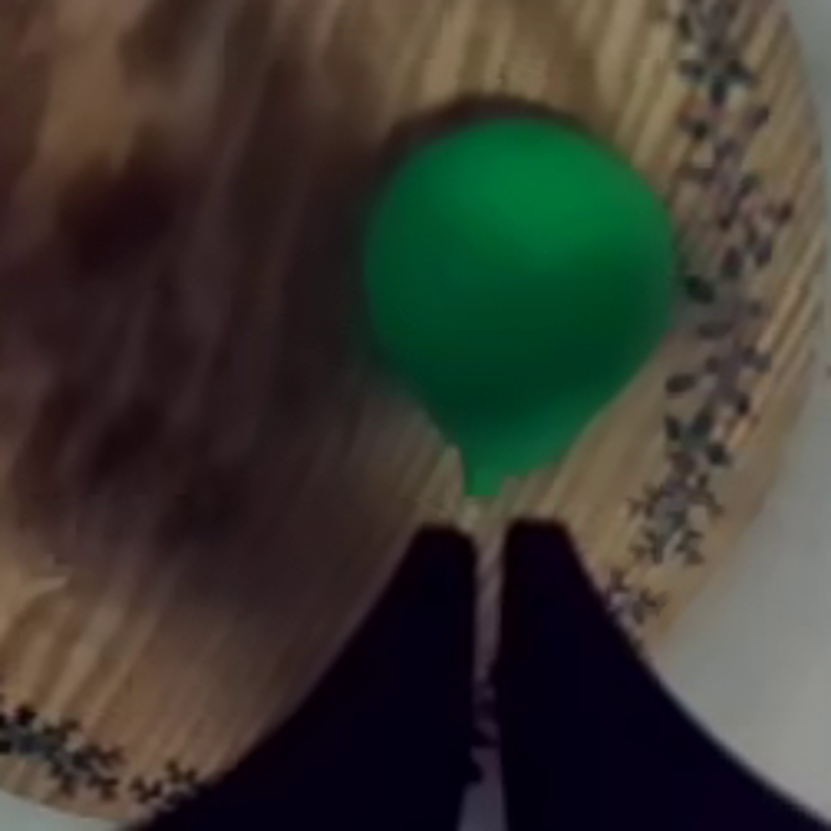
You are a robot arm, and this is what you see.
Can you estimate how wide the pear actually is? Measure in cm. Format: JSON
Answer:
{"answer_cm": 6.4}
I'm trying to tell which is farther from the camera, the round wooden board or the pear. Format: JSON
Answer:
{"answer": "round wooden board"}
